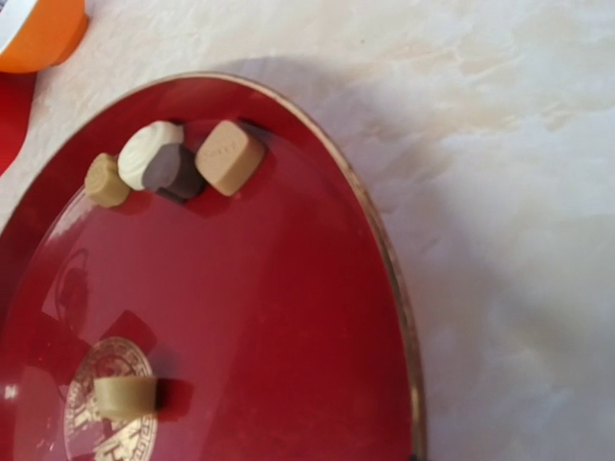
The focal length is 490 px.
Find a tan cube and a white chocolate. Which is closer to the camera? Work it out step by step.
Tan cube: at (229, 156), depth ≈ 18.9 cm
White chocolate: at (137, 153), depth ≈ 22.2 cm
Compare the depths: 18.9 < 22.2
Closer to the camera: tan cube
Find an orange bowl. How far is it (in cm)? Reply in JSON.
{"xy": [41, 31], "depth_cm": 33.8}
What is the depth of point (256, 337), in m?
0.164
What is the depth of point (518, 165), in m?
0.134
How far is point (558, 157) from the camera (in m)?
0.127
